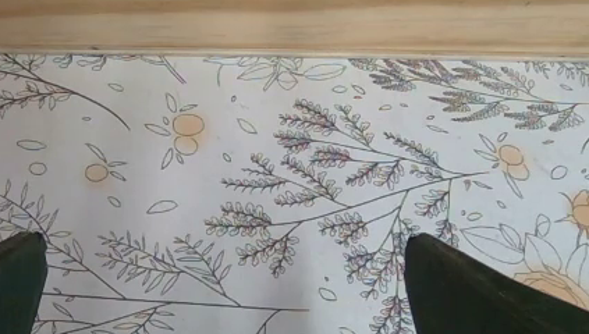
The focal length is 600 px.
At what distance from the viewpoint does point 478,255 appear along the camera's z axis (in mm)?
239

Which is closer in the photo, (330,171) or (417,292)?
(417,292)

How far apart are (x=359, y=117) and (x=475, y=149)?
51mm

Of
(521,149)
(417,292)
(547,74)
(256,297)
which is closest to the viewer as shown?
(417,292)

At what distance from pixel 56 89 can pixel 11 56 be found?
27 millimetres

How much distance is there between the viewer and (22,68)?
24.1cm

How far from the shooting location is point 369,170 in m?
0.25

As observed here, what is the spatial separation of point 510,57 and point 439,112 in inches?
2.03

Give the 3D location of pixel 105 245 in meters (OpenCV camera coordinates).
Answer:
(-0.068, 0.028, 0.210)

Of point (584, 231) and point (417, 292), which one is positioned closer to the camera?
point (417, 292)

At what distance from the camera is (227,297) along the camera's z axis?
8.26 inches

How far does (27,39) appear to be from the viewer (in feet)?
0.78

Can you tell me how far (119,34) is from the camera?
0.24 meters

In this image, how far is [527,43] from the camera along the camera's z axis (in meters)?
0.29

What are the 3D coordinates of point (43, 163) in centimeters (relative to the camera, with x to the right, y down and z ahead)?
(-9.6, -0.1, 22.2)

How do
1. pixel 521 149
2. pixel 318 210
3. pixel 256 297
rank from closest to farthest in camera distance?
pixel 256 297 < pixel 318 210 < pixel 521 149

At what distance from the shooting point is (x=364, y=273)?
22.5 centimetres

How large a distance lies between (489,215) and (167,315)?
0.438 ft

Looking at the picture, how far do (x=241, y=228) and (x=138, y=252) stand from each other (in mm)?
39

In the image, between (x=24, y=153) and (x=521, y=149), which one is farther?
(x=521, y=149)

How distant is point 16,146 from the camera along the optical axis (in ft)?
0.73

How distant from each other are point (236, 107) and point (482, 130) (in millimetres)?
108

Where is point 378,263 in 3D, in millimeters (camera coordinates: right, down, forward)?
(30, 36, 228)
